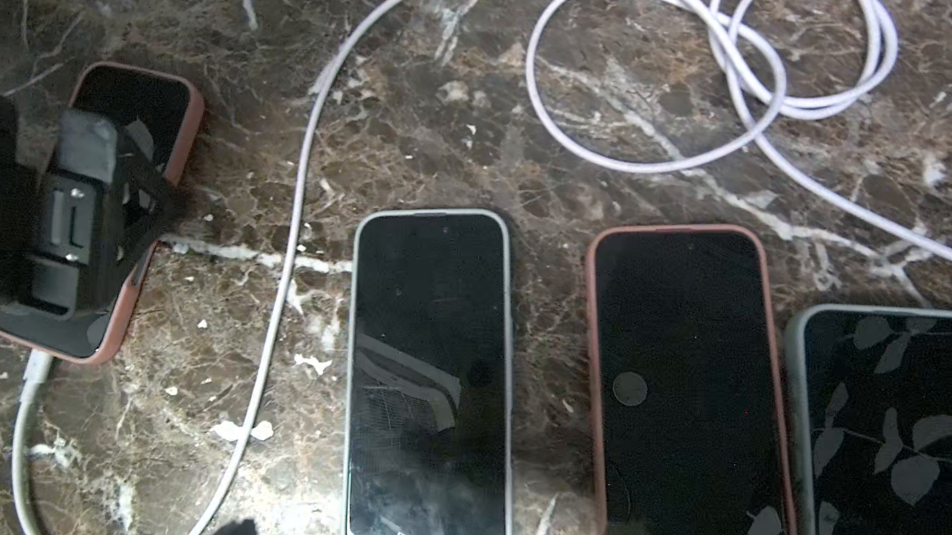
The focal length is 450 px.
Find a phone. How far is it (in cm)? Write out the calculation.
Position in the image: (431, 331)
Opposite edges: (349, 391), (512, 392)
Span in the image = sqrt((512 - 349)^2 + (392 - 391)^2) = 163 px
Physical span ≈ 7.4 cm
Depth = focal length * physical span / span in the image = 450 * 7.4 / 163 = 20.4 cm
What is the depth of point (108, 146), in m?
0.157
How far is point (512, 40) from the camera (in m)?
0.238
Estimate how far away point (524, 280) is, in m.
0.216
